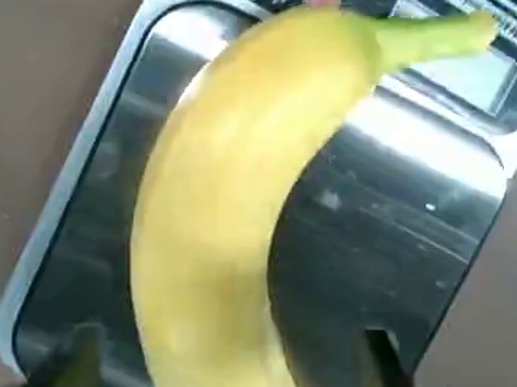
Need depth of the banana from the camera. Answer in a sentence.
Its depth is about 6.1 inches.

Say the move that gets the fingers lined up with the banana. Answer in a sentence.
The offset is 0.3 inches to the right and 2.6 inches up.

